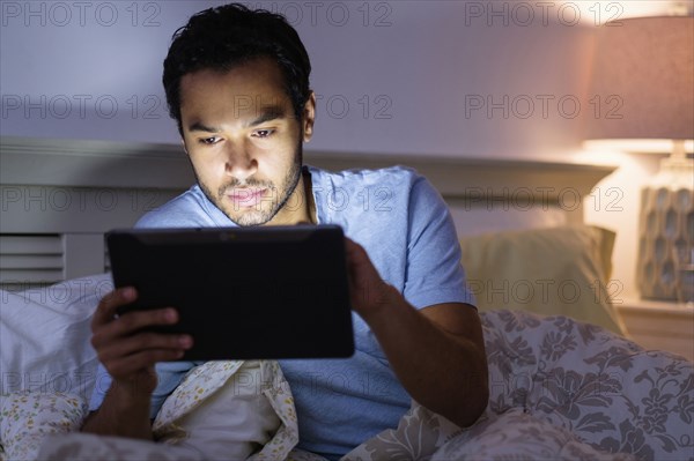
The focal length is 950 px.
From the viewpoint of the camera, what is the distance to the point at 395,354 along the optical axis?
112cm

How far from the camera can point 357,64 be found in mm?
2062

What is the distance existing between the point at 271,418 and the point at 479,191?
1.07m

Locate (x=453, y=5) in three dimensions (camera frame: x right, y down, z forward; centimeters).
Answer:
(25, -52, 220)

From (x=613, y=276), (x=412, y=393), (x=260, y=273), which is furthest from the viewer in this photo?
(x=613, y=276)

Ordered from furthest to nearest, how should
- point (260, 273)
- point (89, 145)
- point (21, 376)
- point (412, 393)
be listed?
1. point (89, 145)
2. point (21, 376)
3. point (412, 393)
4. point (260, 273)

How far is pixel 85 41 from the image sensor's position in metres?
1.77

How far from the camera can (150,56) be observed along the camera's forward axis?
1.84 meters

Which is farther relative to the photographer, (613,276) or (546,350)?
(613,276)

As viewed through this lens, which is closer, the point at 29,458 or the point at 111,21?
the point at 29,458

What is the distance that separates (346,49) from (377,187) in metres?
0.73

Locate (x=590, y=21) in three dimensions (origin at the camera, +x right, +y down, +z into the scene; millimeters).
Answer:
(627, -539, 2449)

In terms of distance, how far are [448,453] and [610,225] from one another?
159 cm

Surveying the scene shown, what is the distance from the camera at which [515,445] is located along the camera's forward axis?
102cm

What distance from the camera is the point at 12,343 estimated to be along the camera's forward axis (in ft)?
4.58

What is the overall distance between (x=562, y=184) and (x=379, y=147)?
1.59 ft

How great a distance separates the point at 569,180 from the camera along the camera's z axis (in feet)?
7.50

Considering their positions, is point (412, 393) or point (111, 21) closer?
point (412, 393)

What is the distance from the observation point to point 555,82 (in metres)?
2.39

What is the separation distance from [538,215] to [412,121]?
1.24ft

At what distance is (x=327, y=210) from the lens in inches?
55.6

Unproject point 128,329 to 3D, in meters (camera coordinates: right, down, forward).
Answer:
(-0.23, 0.11, 1.01)

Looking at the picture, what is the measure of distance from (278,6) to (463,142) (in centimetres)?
55
